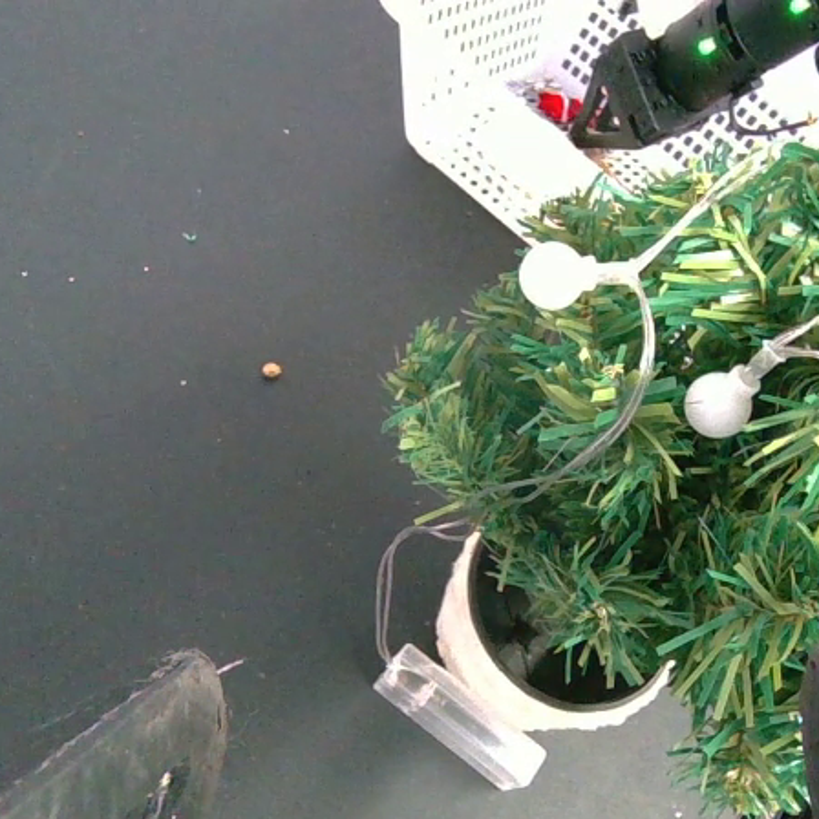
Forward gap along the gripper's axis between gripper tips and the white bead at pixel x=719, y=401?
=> 77 mm
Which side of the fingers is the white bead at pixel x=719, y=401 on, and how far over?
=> Right: 44 mm
